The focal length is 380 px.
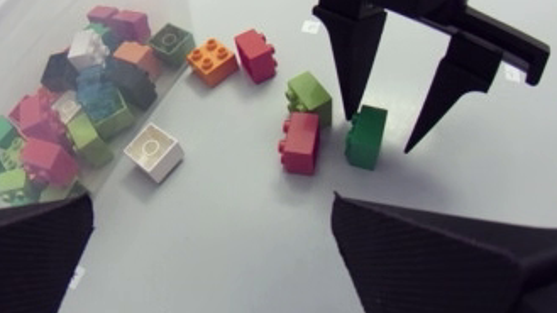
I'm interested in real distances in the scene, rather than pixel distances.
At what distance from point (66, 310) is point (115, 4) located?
0.728 ft

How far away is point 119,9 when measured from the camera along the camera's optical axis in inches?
8.79

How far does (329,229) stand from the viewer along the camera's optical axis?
0.251 metres

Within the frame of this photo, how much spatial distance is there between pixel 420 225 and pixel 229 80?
0.272 meters

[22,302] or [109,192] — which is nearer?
[22,302]

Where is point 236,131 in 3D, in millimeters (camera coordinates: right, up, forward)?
(-33, 20, 297)

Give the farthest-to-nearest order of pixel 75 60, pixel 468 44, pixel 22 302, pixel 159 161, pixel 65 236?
pixel 159 161 > pixel 75 60 > pixel 468 44 > pixel 65 236 > pixel 22 302

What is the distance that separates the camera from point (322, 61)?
1.054 feet

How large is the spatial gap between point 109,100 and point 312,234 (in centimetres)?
16.9

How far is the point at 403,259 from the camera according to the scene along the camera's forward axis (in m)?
0.077

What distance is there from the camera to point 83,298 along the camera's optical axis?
23.9 cm

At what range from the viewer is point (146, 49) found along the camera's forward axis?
0.269 metres

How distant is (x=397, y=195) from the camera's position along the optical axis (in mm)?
257

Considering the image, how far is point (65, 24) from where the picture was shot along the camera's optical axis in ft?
0.601

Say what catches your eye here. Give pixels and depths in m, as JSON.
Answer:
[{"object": "orange brick", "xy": [212, 61], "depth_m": 0.305}, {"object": "crimson brick", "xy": [254, 56], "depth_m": 0.291}, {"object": "white brick", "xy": [154, 153], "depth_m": 0.270}]

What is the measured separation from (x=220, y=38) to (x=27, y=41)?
208 millimetres

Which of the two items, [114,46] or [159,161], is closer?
[114,46]

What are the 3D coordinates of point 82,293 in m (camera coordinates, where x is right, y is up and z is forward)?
(-0.137, -0.105, 0.240)
